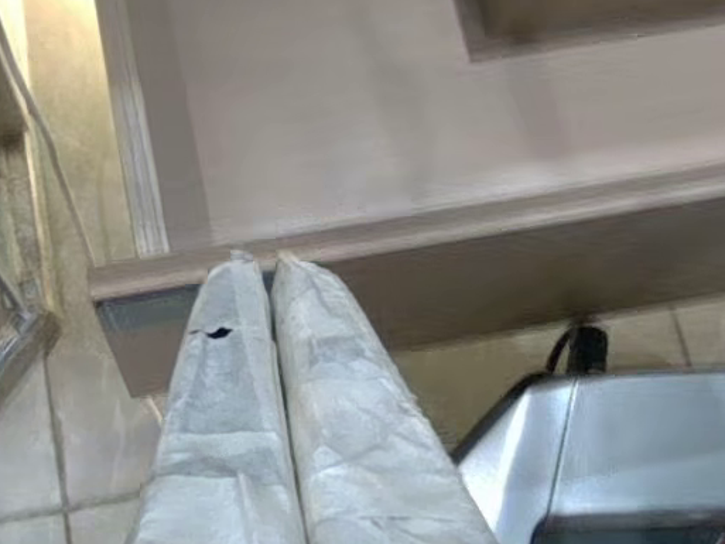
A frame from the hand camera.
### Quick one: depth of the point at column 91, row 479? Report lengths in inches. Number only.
26.2

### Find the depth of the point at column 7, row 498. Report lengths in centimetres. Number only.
64.5

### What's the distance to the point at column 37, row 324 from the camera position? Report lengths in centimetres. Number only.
66.3

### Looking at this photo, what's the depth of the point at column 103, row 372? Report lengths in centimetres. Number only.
69.9

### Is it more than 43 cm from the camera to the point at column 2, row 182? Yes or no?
Yes.

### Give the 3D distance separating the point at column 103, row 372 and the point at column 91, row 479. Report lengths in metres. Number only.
0.086

